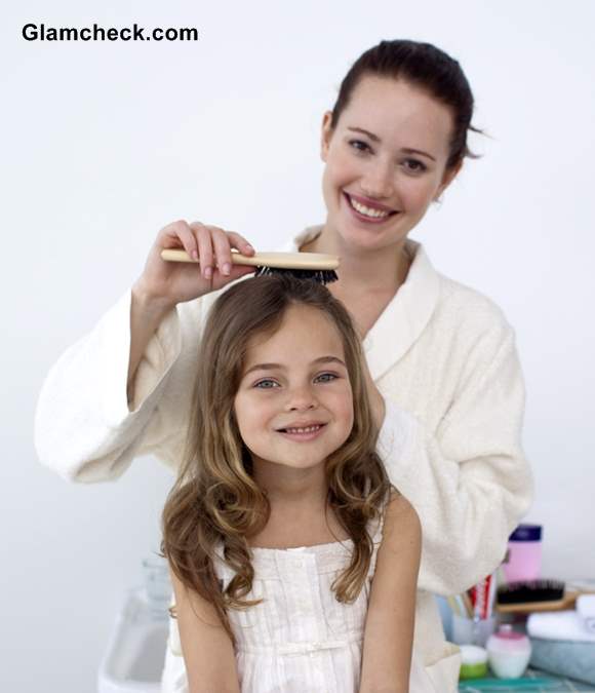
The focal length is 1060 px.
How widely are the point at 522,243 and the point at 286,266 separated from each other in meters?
0.95

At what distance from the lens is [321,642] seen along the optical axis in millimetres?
1103

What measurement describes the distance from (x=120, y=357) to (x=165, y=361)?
0.06 metres

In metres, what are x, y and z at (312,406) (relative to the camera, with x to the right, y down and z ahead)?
(0.01, 0.06, 1.04)

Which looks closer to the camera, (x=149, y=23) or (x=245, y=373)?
(x=245, y=373)

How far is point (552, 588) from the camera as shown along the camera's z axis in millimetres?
1812

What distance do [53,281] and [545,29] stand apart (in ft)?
3.13

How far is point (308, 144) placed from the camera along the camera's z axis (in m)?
1.80

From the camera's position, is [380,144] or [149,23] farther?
[149,23]

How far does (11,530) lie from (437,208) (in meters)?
0.91

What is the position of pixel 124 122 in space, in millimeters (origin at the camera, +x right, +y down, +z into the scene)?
(-288, -373, 1762)

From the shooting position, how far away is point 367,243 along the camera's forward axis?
1284 mm

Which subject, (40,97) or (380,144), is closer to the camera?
(380,144)

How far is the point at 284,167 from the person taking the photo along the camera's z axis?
70.9 inches

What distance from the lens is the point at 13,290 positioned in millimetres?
1760

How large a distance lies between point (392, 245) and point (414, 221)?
2.3 inches

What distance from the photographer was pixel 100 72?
1750 mm

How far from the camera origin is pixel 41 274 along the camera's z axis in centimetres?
176

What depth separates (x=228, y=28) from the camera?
1.77 meters

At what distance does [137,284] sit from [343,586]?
0.38 metres

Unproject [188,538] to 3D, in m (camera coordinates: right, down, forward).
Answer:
(-0.11, 0.20, 1.11)
